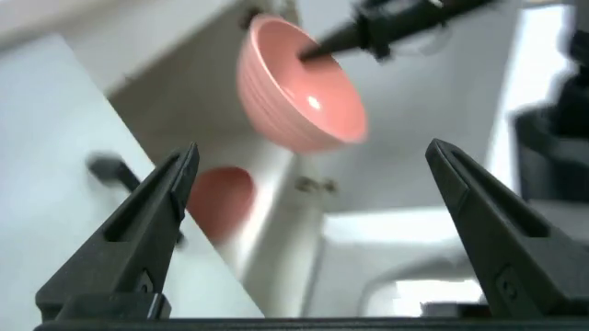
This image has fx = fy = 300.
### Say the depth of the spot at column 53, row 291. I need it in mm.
65 mm.

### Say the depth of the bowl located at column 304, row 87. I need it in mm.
387 mm.

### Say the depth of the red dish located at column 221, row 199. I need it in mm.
517 mm.

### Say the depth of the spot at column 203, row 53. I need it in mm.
593 mm.

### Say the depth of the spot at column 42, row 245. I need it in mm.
168 mm.

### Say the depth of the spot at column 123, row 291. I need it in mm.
69 mm.

